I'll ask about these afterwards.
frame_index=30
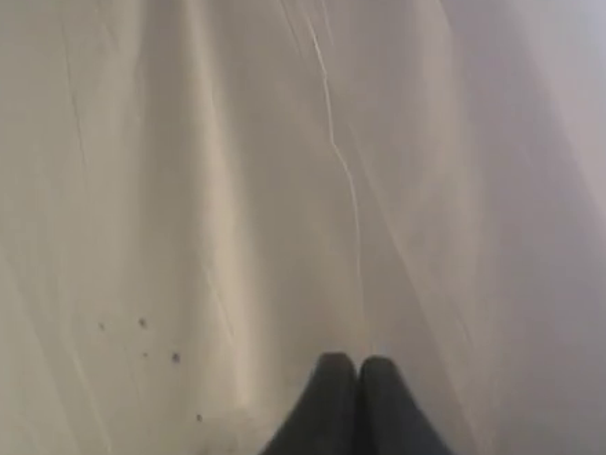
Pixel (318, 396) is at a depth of 9.8 cm.
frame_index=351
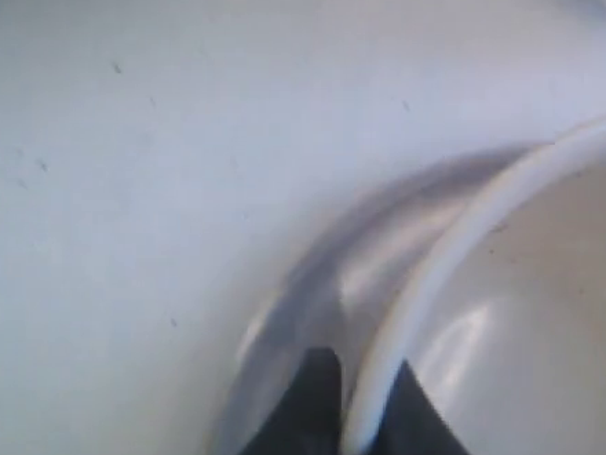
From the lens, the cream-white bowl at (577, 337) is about 15.9 cm away.
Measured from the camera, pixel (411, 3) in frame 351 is 29.3 cm away.
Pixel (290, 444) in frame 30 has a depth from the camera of 8.5 cm.
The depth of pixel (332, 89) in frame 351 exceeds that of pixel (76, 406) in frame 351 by 4.9 cm.
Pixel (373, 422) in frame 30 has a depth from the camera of 9.2 cm.
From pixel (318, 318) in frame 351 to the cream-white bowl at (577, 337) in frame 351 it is 10.1 cm.
